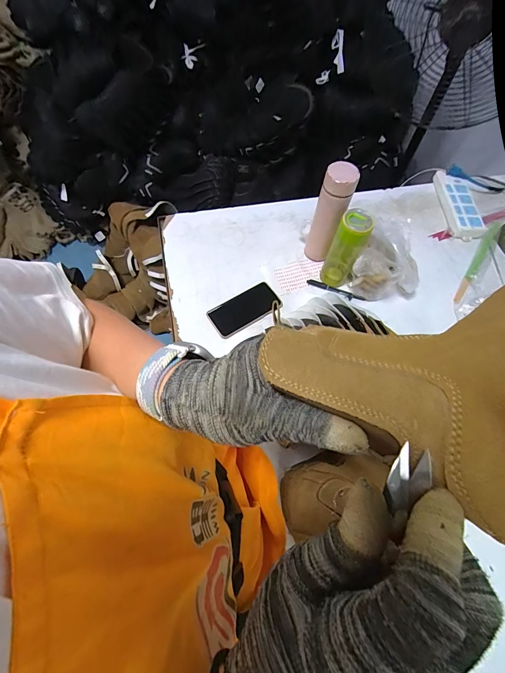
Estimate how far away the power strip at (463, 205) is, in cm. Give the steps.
Endpoints: (443, 170), (469, 240)
True size ≈ 20.7 cm
Apparent size = sqrt((469 - 443)^2 + (240 - 170)^2) = 75 px
Focal length ≈ 320 px
Distance = focal length * true size / apparent size = 320 * 20.7 / 75 = 88.3 cm
